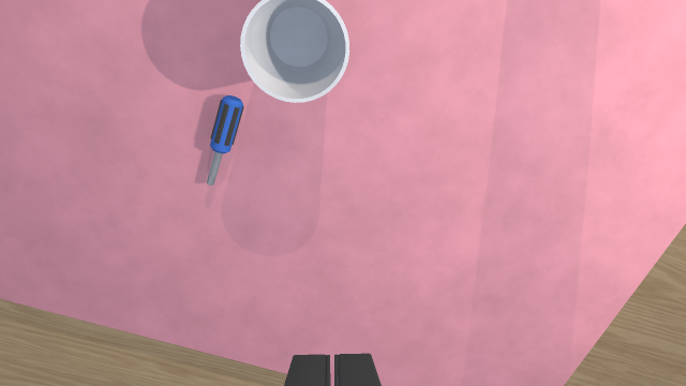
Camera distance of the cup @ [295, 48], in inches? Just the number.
16.9
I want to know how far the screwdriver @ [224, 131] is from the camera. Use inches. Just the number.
17.3
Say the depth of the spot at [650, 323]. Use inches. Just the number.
63.8
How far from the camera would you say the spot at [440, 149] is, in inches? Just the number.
18.8
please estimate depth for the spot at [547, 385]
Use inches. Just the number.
24.2
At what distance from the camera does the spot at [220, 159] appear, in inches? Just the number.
18.1
